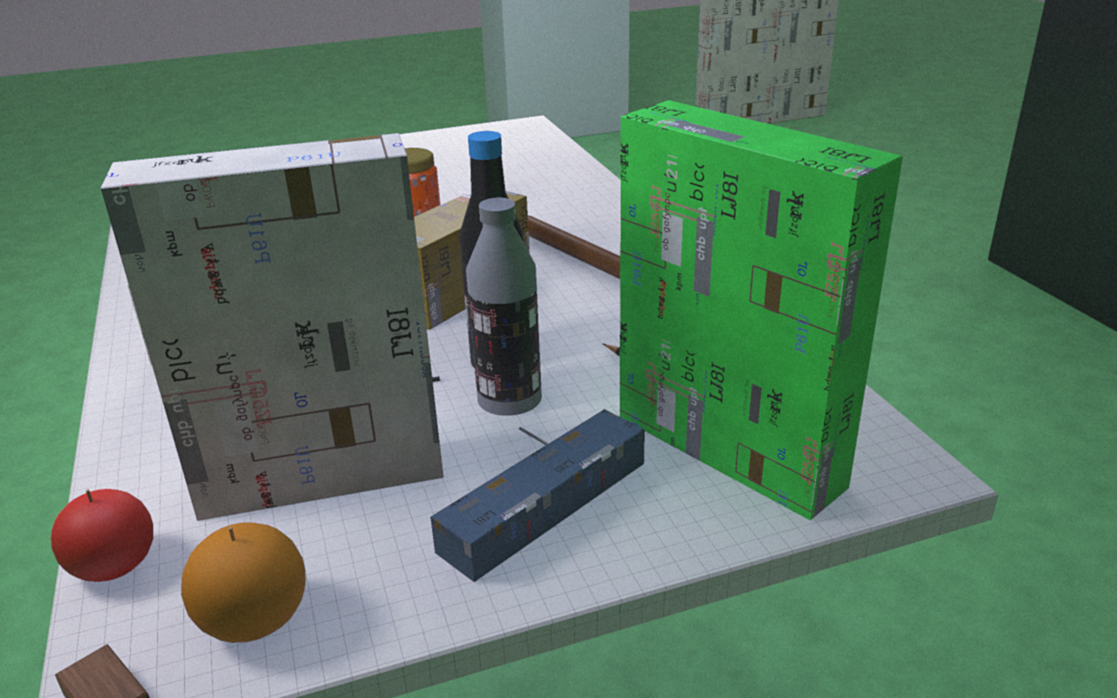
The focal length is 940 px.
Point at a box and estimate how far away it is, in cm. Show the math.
Position in the image: (282, 318)
Endpoints: (251, 148), (291, 504)
Size in the image = √((291 − 251)² + (504 − 148)²) = 358 px
Real size ≈ 28.4 cm
Depth = focal length × real size ÷ size in the image = 940 × 28.4 ÷ 358 = 74.6 cm
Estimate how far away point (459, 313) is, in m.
1.039
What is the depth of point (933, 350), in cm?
212.9
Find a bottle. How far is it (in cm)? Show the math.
Position in the image: (503, 314)
Endpoints: (495, 198), (512, 414)
Size in the image = √((512 − 495)² + (414 − 198)²) = 217 px
Real size ≈ 19.9 cm
Depth = focal length × real size ÷ size in the image = 940 × 19.9 ÷ 217 = 86.2 cm
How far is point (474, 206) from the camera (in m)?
0.855
